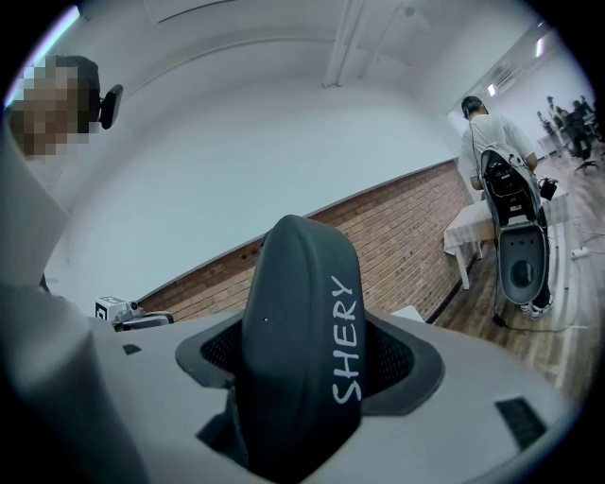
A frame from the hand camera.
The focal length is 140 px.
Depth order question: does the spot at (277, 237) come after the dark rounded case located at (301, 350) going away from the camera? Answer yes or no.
yes
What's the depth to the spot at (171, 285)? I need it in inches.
32.2
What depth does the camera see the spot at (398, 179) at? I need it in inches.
42.6
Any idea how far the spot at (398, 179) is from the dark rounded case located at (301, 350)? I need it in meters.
1.476
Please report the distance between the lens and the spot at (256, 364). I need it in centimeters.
5.7
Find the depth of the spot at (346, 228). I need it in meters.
1.039
